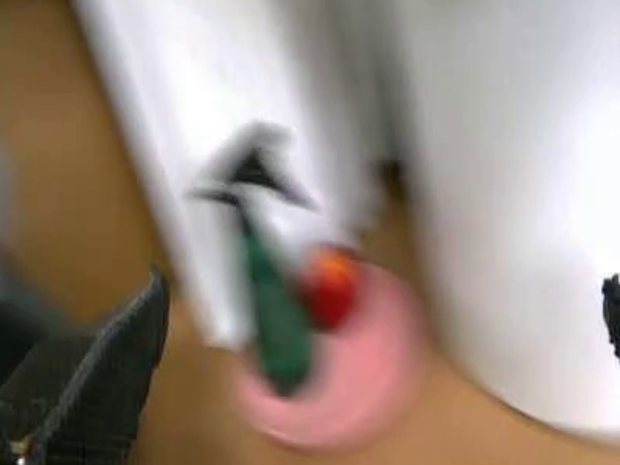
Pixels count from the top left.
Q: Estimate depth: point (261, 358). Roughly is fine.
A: 21 inches
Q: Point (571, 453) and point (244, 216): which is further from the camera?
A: point (244, 216)
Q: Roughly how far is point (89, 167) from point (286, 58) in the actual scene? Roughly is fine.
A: 11 inches
